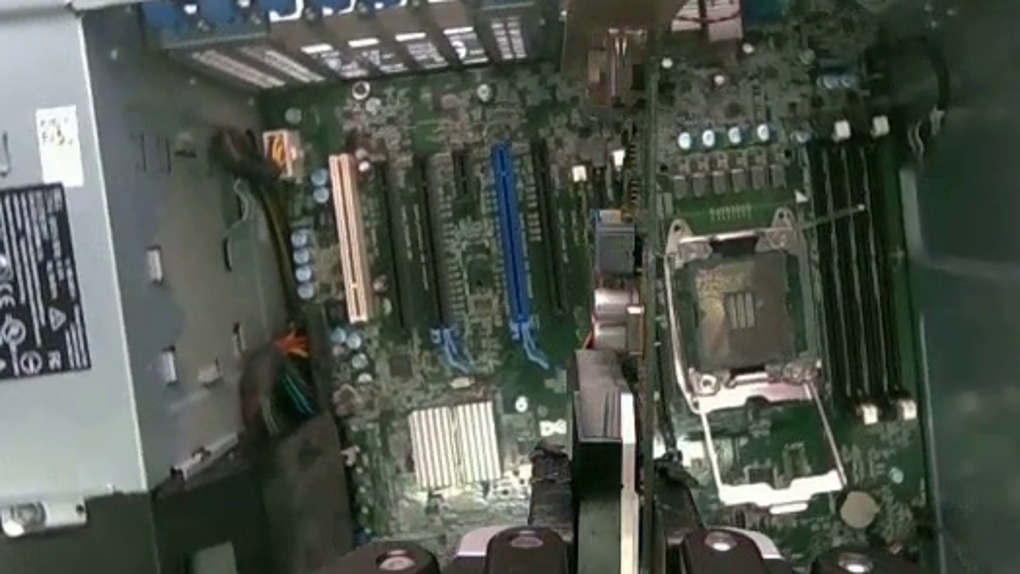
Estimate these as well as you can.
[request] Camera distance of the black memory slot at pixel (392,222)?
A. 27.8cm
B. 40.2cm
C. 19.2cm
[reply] B
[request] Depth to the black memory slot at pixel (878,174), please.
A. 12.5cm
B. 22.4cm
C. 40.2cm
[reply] C
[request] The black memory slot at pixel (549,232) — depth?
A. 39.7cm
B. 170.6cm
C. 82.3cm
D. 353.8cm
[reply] A
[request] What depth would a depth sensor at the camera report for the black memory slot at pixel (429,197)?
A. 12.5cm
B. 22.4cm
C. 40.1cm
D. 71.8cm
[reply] C
